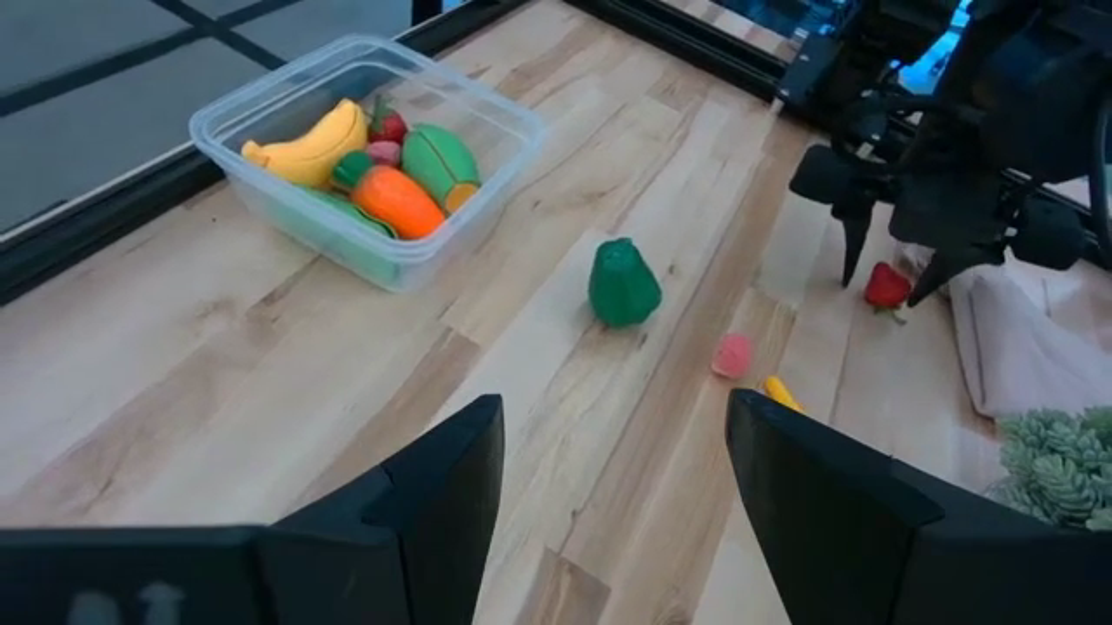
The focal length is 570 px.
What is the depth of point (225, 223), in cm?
37.1
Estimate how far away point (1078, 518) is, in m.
0.265
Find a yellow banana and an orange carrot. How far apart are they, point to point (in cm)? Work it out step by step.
Yellow banana: pixel (313, 143), depth ≈ 38.2 cm
Orange carrot: pixel (398, 198), depth ≈ 37.1 cm
Difference in the image plane ≈ 7.4 cm
Depth difference = 38.2 - 37.1 = 1.1 cm
Total distance = sqrt(difference in the image plane^2 + depth difference^2) = sqrt(7.4^2 + 1.1^2) = 7.5 cm
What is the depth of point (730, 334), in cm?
38.9
